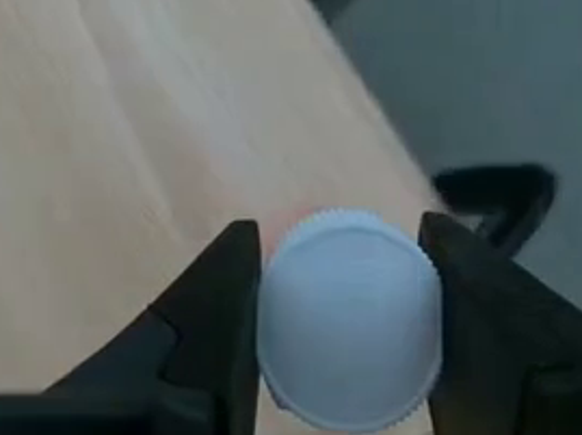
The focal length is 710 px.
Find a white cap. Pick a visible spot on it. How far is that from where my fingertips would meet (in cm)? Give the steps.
Where the fingertips would meet: pixel (321, 254), depth ≈ 10.9 cm
White cap: pixel (347, 286), depth ≈ 8.7 cm
Ahead = object depth - fingertip depth = 8.7 - 10.9 = -2.2 cm
Right of the fingertips ≈ 0.1 cm
Down from the fingertips ≈ 0.0 cm
Total distance = sqrt(ahead^2 + right^2 + down^2) = sqrt((-2.2)^2 + 0.1^2 + 0.0^2) = 2.2 cm
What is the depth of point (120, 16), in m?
0.201
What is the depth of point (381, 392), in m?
0.087
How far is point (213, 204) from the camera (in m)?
0.199
